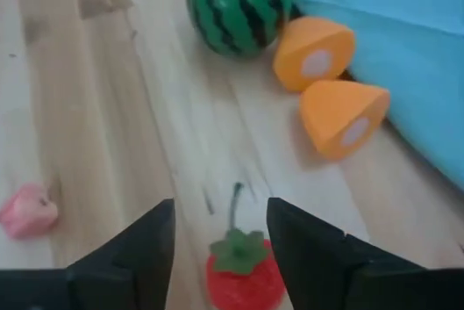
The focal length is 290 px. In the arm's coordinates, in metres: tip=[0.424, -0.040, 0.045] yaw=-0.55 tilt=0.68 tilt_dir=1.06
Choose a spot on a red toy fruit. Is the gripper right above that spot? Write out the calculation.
Red toy fruit: pixel (245, 281)
Spot straight below the gripper: (216, 223)
Error right in the image: about 0.011 m
Error up in the image: about -0.027 m
Image right, in the arm's axes = (cos(yaw), sin(yaw)) = (cos(-0.55), sin(-0.55)) = (0.853, -0.523)
Image up, in the arm's axes = (-sin(yaw), cos(yaw)) = (0.523, 0.853)
Move = error right * image right + error up * image up = 0.011 * (0.853, -0.523) + (-0.027) * (0.523, 0.853) = (-0.005, -0.029) m
Target = tip + move = (0.424, -0.040) + (-0.005, -0.029) = (0.419, -0.069) m
Distance to move = sqrt((-0.005)^2 + (-0.029)^2) = 0.029 m
Lined up (within 0.02 m)? 0.029 >= 0.02, so no
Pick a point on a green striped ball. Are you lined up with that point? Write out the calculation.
Green striped ball: pixel (238, 25)
Spot straight below the gripper: (216, 223)
Error right in the image: about 0.012 m
Error up in the image: about 0.103 m
Image right, in the arm's axes = (cos(yaw), sin(yaw)) = (cos(-0.55), sin(-0.55)) = (0.853, -0.523)
Image up, in the arm's axes = (-sin(yaw), cos(yaw)) = (0.523, 0.853)
Move = error right * image right + error up * image up = 0.012 * (0.853, -0.523) + 0.103 * (0.523, 0.853) = (0.064, 0.082) m
Target = tip + move = (0.424, -0.040) + (0.064, 0.082) = (0.488, 0.042) m
Distance to move = sqrt(0.064^2 + 0.082^2) = 0.104 m
Lined up (within 0.02 m)? 0.104 >= 0.02, so no
